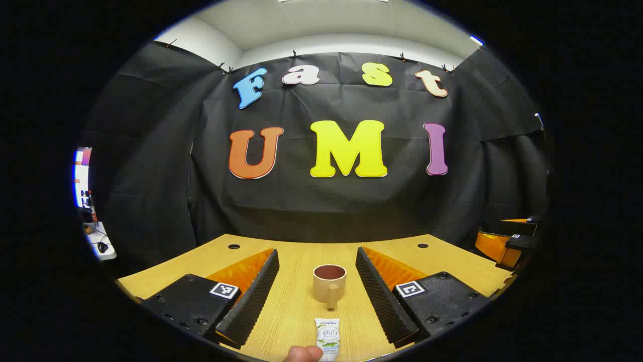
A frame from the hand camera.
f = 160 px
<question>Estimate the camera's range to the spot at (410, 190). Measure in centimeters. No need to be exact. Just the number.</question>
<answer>66</answer>
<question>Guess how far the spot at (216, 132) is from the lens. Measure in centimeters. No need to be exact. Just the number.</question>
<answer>67</answer>
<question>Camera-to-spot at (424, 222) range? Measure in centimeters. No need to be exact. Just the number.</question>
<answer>64</answer>
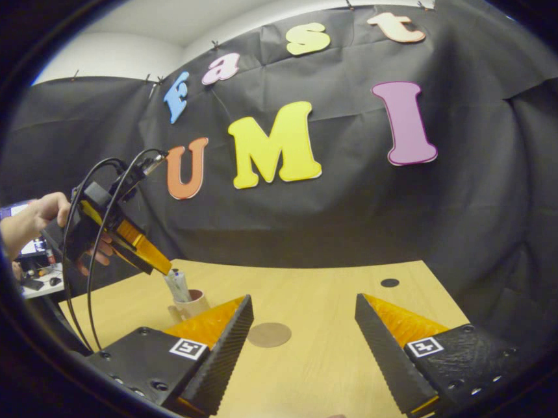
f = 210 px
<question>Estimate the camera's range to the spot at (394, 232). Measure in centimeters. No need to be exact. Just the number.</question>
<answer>56</answer>
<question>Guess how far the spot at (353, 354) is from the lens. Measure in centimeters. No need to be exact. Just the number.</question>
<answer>26</answer>
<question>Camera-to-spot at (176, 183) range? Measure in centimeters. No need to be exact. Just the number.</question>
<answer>98</answer>
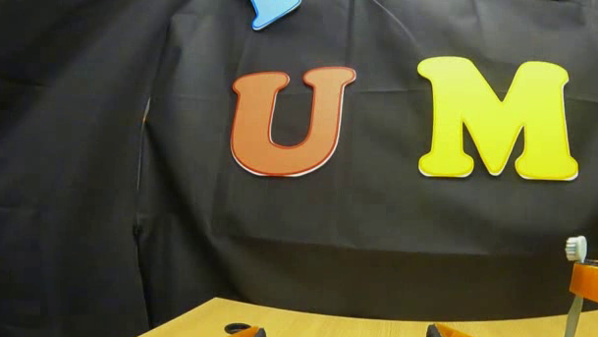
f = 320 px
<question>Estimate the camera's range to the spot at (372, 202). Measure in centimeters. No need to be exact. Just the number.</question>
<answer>59</answer>
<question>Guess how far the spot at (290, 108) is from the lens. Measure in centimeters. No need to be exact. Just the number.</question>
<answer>69</answer>
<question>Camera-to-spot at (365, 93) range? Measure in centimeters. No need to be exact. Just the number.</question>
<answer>64</answer>
